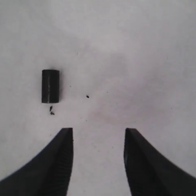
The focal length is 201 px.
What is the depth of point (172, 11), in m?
0.312
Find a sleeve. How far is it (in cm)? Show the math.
Pixel: (50, 85)
Opposite edges: (50, 69), (50, 103)
Apparent span = 103 − 69 = 34 px
Actual span ≈ 3.8 cm
Distance from the camera = focal length × actual span / apparent span = 201 × 3.8 / 34 = 22.5 cm
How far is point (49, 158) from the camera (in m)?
0.082
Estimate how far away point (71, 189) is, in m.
0.248
